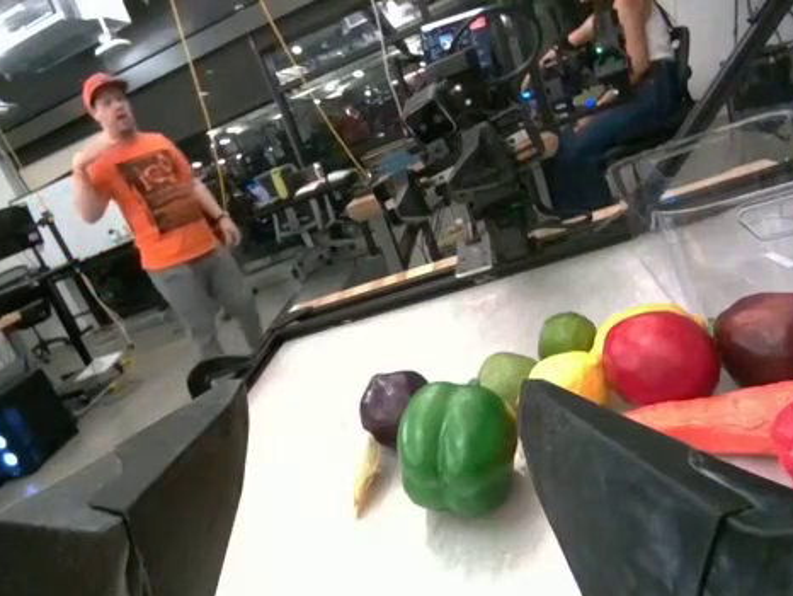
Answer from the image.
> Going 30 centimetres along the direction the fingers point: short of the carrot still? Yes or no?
No
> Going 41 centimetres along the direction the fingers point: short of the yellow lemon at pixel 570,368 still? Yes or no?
No
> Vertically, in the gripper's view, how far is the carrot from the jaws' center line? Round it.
Down by 11 centimetres
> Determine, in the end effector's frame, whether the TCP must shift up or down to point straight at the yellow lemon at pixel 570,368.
Down
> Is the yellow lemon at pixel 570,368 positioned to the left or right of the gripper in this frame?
Right
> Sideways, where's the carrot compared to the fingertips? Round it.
Right by 21 centimetres
